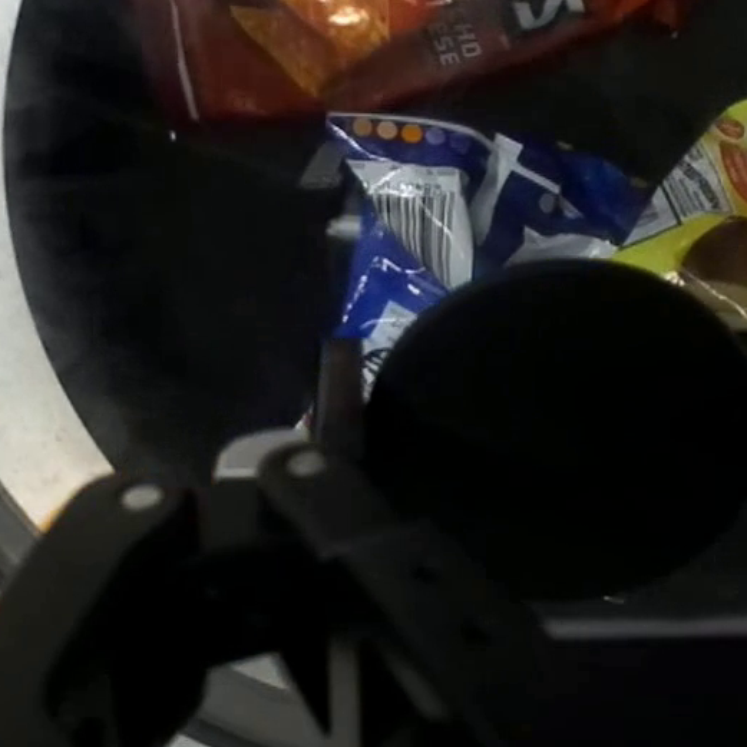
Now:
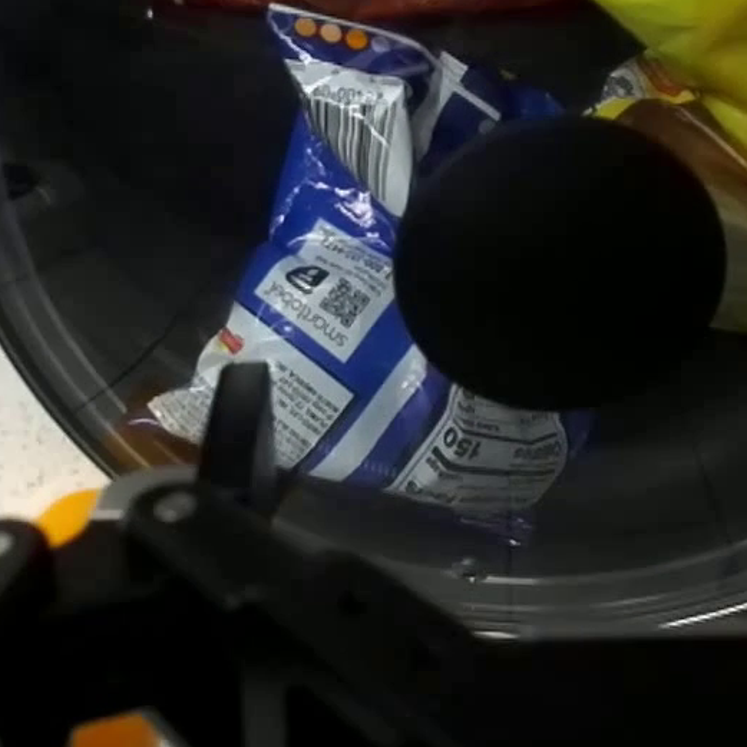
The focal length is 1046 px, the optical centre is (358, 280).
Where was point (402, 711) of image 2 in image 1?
on the gripper
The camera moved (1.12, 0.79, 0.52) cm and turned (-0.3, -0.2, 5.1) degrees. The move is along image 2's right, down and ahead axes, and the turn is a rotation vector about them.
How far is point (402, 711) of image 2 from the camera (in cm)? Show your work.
Match in image 1: it moves with the camera, so can't triangulate
Estimated depth ≈ 8.0 cm
